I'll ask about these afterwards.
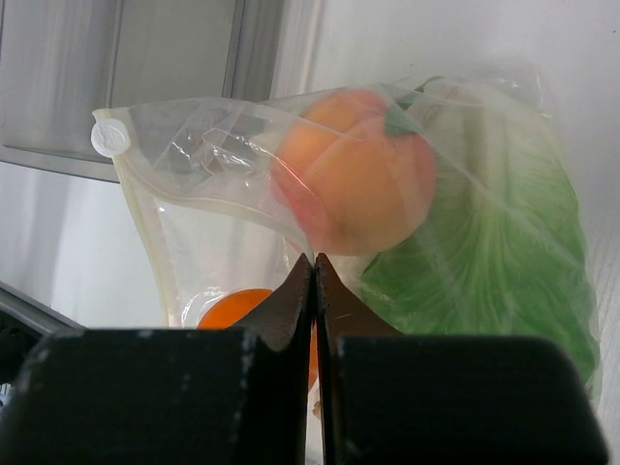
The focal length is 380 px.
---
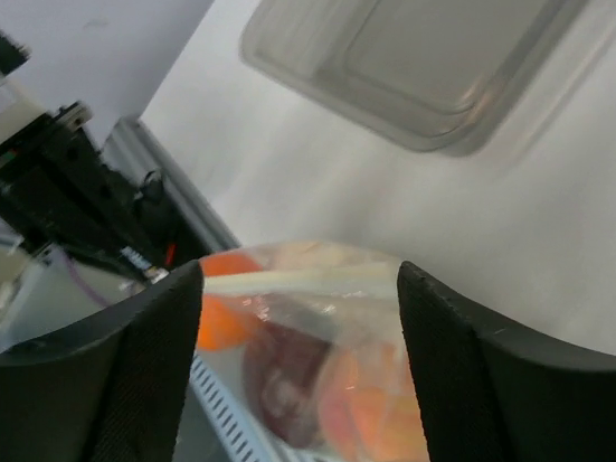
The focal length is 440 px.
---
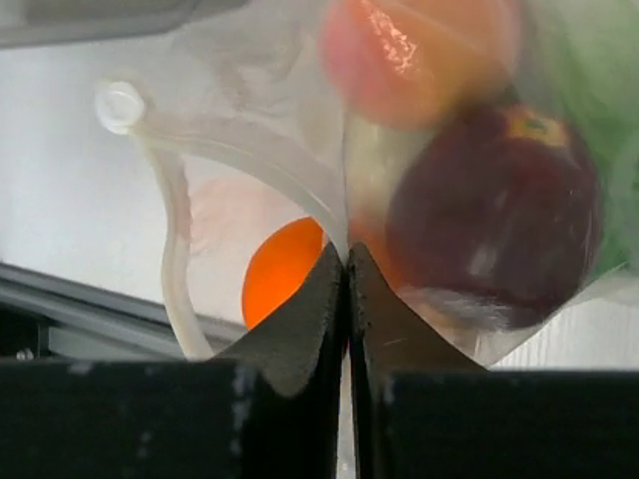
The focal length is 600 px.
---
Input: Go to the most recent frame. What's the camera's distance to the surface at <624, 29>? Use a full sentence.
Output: Looking through the camera, the surface at <624, 29> is about 0.304 m away.
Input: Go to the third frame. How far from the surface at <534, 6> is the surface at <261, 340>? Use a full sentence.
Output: The distance of the surface at <261, 340> from the surface at <534, 6> is about 0.289 m.
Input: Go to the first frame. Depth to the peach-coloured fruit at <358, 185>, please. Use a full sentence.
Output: The distance from the camera to the peach-coloured fruit at <358, 185> is 0.230 m.
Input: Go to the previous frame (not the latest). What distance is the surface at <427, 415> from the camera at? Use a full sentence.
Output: The camera sees the surface at <427, 415> at a depth of 0.118 m.
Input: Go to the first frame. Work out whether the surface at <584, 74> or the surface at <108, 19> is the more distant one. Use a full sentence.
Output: Between the surface at <584, 74> and the surface at <108, 19>, the object deeper in the scene is the surface at <108, 19>.
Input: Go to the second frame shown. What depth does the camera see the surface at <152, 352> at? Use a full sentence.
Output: Relative to the camera, the surface at <152, 352> sits at a depth of 0.099 m.
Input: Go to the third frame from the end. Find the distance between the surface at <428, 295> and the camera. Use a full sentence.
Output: From where the picture was taken, the surface at <428, 295> is about 0.259 m away.
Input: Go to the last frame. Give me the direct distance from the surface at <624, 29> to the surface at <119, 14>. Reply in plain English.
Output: Straight-line distance, the surface at <624, 29> to the surface at <119, 14>: 0.361 m.
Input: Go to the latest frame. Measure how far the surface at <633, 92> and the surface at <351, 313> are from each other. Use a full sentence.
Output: The vector from the surface at <633, 92> to the surface at <351, 313> has a length of 0.264 m.
